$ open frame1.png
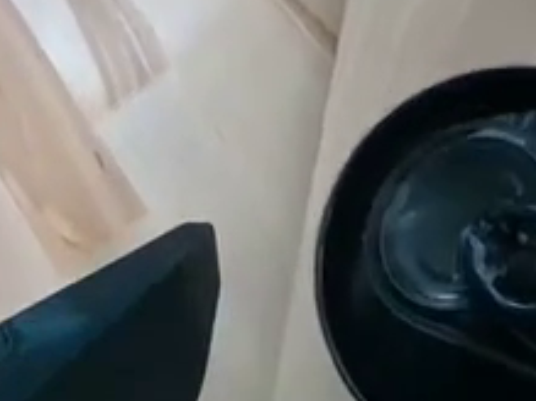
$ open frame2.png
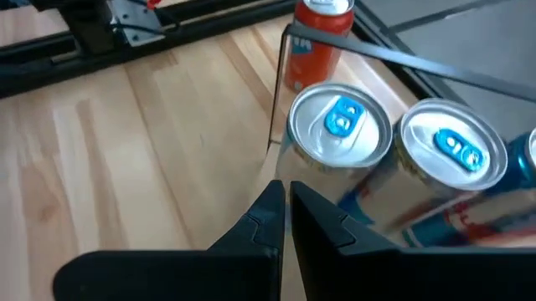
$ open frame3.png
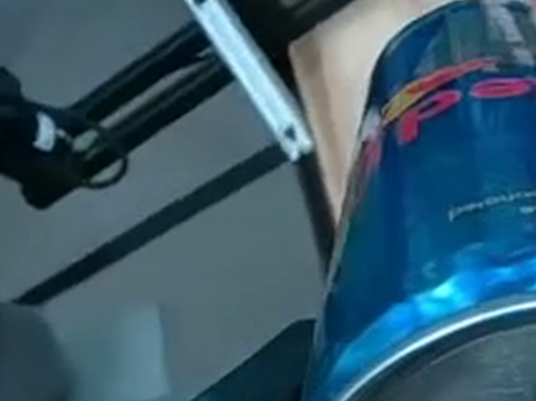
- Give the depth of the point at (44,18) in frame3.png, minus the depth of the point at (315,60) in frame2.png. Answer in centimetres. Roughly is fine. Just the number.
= 241
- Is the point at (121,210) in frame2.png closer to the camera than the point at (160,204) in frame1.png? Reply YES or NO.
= YES
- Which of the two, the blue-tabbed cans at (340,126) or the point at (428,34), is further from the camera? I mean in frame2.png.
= point at (428,34)
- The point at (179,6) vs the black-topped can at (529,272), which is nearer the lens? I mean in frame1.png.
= black-topped can at (529,272)
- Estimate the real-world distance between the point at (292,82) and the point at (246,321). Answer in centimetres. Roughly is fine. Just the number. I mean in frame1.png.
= 10
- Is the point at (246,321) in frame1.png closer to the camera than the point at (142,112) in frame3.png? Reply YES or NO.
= YES
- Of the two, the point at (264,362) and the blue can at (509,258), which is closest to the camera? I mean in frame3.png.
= blue can at (509,258)
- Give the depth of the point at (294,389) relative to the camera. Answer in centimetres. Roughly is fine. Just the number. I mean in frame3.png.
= 8
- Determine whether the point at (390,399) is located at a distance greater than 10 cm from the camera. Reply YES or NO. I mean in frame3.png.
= NO
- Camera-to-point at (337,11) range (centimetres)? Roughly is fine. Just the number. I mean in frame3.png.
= 68
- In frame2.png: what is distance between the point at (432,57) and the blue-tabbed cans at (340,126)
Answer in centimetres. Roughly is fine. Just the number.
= 186
